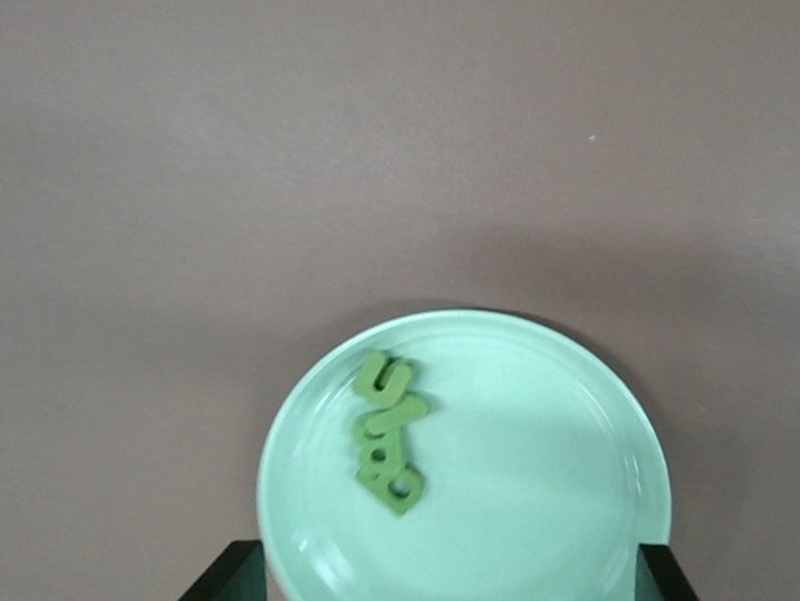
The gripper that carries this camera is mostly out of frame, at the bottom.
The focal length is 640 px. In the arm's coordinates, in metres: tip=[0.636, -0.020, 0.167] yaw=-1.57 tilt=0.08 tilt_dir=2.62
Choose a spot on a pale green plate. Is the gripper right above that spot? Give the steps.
Pale green plate: at (583, 596)
Going straight down, the gripper lands at: (482, 413)
Offset right in the picture ~ 0.051 m
Offset up in the picture ~ -0.099 m
Picture right, in the arm's axes = (cos(yaw), sin(yaw)) = (cos(-1.57), sin(-1.57)) = (0.001, -1.000)
Picture up, in the arm's axes = (-sin(yaw), cos(yaw)) = (1.000, 0.001)
Move = offset right * picture right + offset up * picture up = 0.051 * (0.001, -1.000) + (-0.099) * (1.000, 0.001) = (-0.099, -0.051) m
New position = tip + move = (0.636, -0.020) + (-0.099, -0.051) = (0.537, -0.071) m
Distance to move = sqrt((-0.099)**2 + (-0.051)**2) = 0.111 m
Lined up (within 0.02 m)? 0.111 >= 0.02, so no
